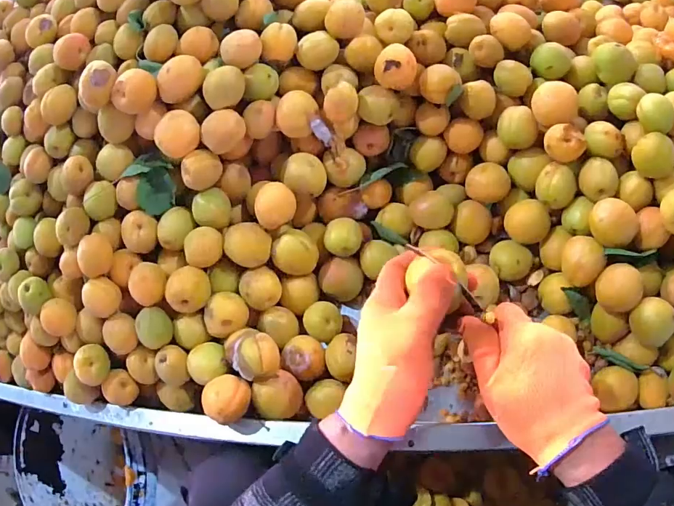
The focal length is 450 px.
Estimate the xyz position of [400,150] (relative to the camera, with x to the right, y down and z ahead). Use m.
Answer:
(0.070, -0.117, 0.498)

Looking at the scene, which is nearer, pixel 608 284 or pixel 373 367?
pixel 373 367

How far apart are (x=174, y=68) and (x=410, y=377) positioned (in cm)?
37.8

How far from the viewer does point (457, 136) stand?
47.4 cm

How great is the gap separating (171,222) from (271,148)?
143 millimetres

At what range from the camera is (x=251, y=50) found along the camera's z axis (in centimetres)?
42.9

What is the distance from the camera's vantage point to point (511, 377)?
0.916ft

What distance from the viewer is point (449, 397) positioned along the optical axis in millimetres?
434

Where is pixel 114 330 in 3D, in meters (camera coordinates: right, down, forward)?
(-0.252, 0.079, 0.449)

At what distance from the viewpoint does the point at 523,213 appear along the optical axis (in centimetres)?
43.8

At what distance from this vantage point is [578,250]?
1.256 ft

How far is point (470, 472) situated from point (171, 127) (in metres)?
0.538

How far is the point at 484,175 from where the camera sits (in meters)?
0.455

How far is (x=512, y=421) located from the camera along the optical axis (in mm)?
277

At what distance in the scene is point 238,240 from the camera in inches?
17.75

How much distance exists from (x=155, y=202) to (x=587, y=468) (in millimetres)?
478

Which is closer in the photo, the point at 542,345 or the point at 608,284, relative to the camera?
the point at 542,345

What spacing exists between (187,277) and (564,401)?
36.7 centimetres

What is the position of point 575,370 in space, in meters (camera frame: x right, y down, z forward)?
(0.172, 0.085, 0.284)

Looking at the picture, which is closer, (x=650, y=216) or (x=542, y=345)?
(x=542, y=345)

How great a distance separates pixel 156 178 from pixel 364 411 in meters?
0.336
